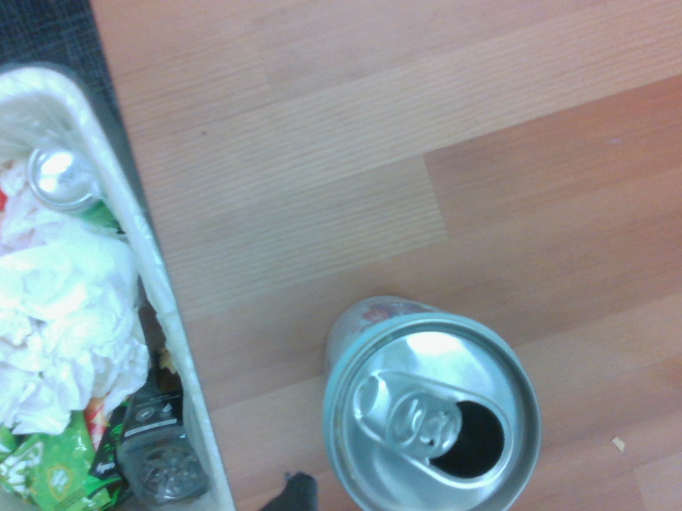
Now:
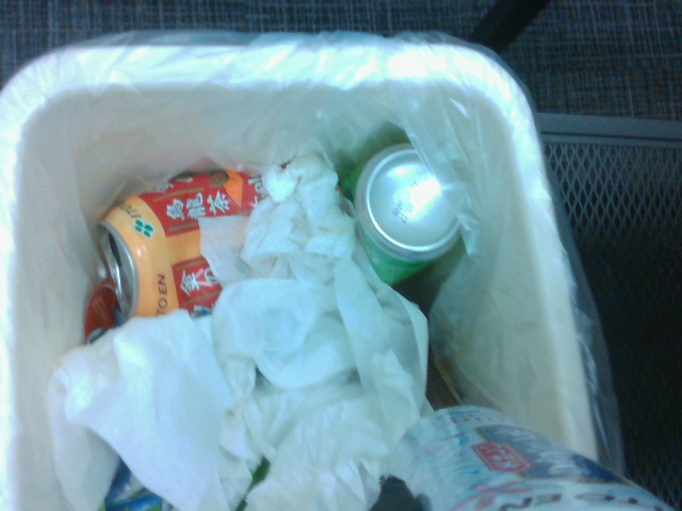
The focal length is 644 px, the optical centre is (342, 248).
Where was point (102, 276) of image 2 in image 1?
out of view
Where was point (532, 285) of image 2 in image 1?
hidden
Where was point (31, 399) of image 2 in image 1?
out of view
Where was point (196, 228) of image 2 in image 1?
out of view
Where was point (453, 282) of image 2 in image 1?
hidden
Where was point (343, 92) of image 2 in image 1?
out of view
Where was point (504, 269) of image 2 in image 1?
hidden
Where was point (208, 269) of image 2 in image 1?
out of view
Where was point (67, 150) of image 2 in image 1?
out of view
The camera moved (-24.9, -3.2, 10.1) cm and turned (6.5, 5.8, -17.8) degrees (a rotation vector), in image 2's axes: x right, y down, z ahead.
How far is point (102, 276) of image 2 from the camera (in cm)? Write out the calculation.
Same point in image 1: out of view, so can't triangulate
Depth by eye ≈ 38.4 cm
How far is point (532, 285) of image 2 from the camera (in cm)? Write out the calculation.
Same point in image 1: hidden, so can't triangulate
Depth by eye ≈ 32.7 cm
